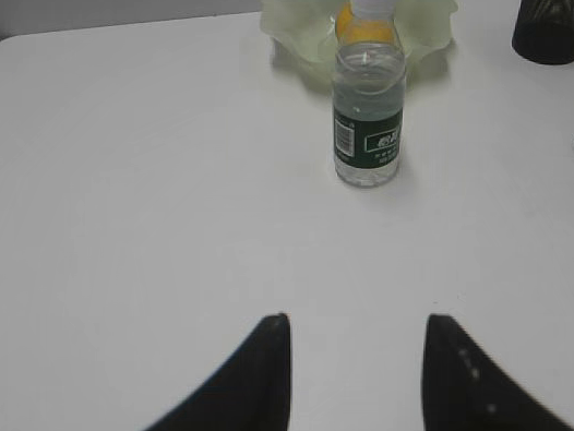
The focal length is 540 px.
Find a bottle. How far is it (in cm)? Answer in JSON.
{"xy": [369, 79], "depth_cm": 39.4}
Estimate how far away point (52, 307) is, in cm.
39.6
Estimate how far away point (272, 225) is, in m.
0.445
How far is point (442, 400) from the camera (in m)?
0.100
